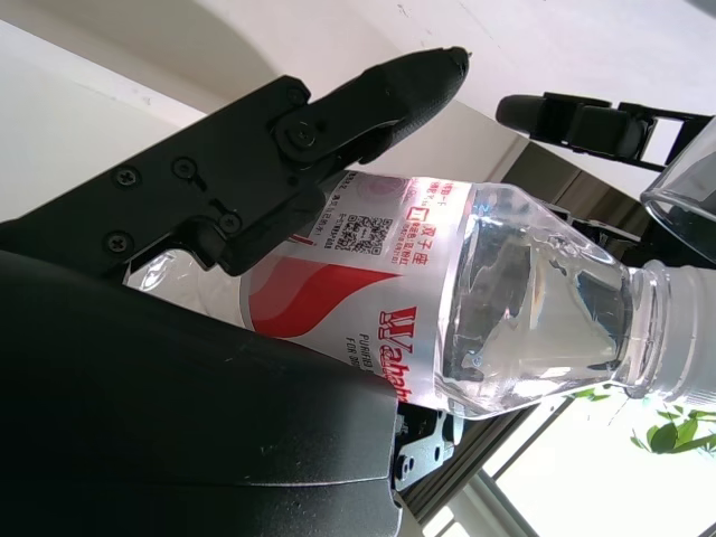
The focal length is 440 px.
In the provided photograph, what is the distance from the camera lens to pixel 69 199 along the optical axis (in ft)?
0.222
